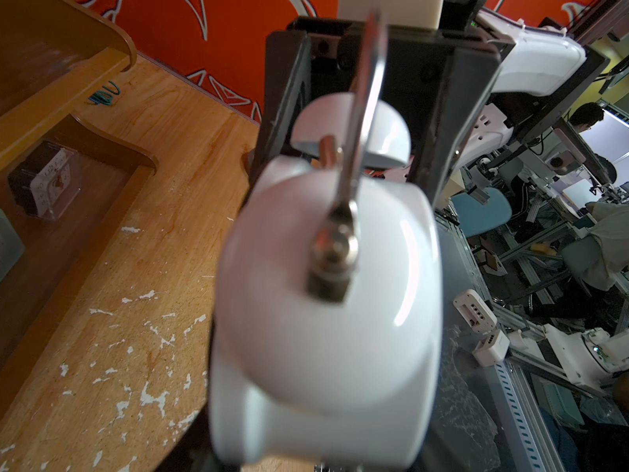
Please compute the straight-line distance between the spot at <8, 304> and the spot at <167, 346>. In centimeters, please.

14.0

Of the spot at <169, 303> and the spot at <245, 21>, which lies nearer to the camera?

spot at <169, 303>

Tell me how far into the scene the spot at <76, 255> sits, measured from the camera. In centimeters, please.

28.6

How long would a straight line from the spot at <284, 454> to the spot at <76, 255> be (centimeters)?

34.0

Which sits closer to the camera, the spot at <45, 349> or the spot at <284, 454>, in this frame?

spot at <284, 454>

From the camera, how far is the spot at <8, 304> (centimeters)?

23.8

